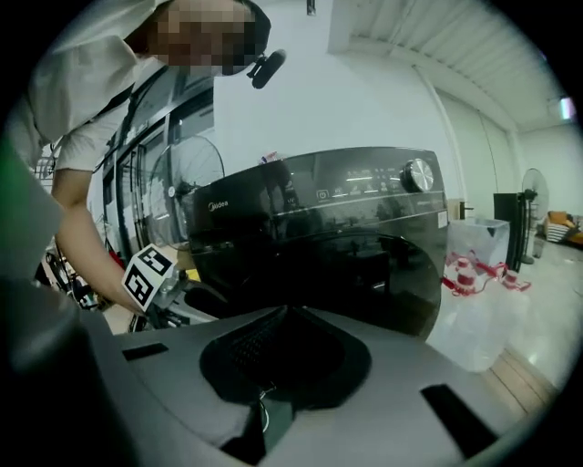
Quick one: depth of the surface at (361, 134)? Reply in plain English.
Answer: The depth is 0.892 meters.
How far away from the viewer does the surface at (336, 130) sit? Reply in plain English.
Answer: Around 0.901 meters.
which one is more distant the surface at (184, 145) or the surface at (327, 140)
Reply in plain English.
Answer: Farther: the surface at (184, 145)
